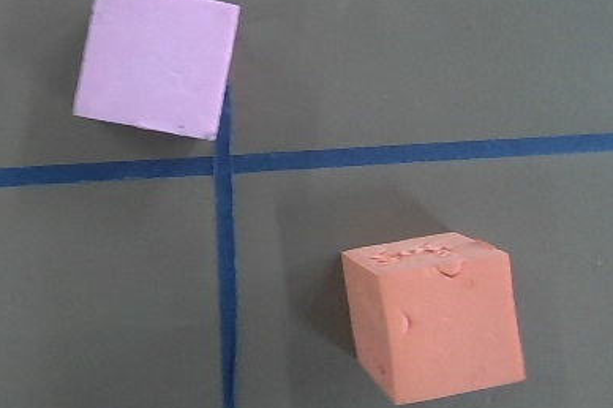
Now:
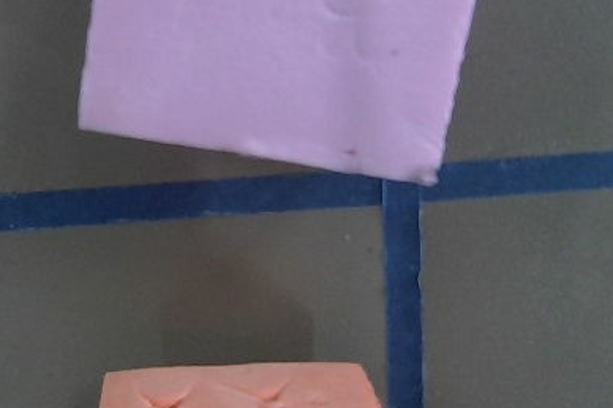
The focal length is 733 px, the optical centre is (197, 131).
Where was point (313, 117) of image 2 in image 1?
[166, 113]
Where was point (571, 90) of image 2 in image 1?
[302, 120]
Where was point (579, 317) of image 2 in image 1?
[313, 234]
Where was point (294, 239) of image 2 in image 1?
[170, 191]
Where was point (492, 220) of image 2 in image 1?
[267, 183]
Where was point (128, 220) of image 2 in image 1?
[87, 180]
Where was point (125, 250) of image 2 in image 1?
[85, 195]
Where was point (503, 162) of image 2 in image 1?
[271, 154]
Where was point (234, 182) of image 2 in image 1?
[140, 162]
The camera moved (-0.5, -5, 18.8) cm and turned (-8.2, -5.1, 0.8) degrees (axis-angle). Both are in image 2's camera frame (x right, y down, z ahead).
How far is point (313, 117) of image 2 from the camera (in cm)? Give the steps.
Same point in image 1: (166, 113)
Lens distortion: small
Corrected for the turn = (166, 113) rotated by (8.2, 5.1, -0.8) degrees = (230, 7)
Parallax in y = 7 - 117 = -110 px
Pixels from centre = 7 - 131 = -124 px
Depth = (focal length × move down - pixels from centre × move ahead) / parallax = (733 × (-5) - (-124) × 18.8) / (-110) = (-3665 - (-2331.2)) / (-110) = -1333.8 / (-110) = 12.1 cm
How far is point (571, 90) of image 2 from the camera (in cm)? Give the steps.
Same point in image 1: (302, 120)
Lens distortion: small
Corrected for the turn = (302, 120) rotated by (8.2, 5.1, -0.8) degrees = (371, 11)
Parallax in x = 371 - 571 = -200 px
Pixels from centre = 371 - 197 = 174 px
Depth = (focal length × move right - pixels from centre × move ahead) / parallax = (733 × (-0.5) - 174 × 18.8) / (-200) = (-366.5 - 3271.2) / (-200) = -3637.7 / (-200) = 18.2 cm
